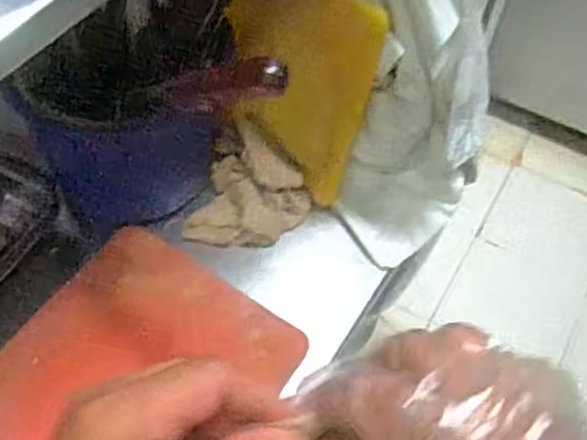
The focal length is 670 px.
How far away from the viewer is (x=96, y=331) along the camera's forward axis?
604 mm

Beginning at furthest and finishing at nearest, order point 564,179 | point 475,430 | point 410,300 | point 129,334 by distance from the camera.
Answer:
1. point 564,179
2. point 410,300
3. point 129,334
4. point 475,430

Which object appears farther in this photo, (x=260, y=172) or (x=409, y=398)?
(x=260, y=172)

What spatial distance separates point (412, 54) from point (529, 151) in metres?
1.393

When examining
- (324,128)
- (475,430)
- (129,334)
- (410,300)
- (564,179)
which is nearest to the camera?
(475,430)

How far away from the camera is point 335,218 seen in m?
0.731

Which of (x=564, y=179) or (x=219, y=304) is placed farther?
(x=564, y=179)

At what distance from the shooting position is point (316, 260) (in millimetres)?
716

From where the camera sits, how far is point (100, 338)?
0.601 metres

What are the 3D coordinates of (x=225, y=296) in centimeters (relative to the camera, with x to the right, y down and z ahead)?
(-6.7, 7.5, 66.2)

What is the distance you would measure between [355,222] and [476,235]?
1043 millimetres

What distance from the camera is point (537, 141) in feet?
6.235

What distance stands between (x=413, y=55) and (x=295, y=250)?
0.769 feet

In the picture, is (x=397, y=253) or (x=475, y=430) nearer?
(x=475, y=430)

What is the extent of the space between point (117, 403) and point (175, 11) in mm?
503

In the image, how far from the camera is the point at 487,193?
1721 millimetres

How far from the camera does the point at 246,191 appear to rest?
711 millimetres

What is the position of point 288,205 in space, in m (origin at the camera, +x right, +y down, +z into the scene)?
(-0.005, -0.015, 0.725)

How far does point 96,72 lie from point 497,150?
134.0cm

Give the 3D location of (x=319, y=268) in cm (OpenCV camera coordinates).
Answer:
(2.8, 5.2, 71.2)

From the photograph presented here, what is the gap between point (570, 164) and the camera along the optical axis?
184.9 cm

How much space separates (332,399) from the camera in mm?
255

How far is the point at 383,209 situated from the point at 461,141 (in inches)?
4.29
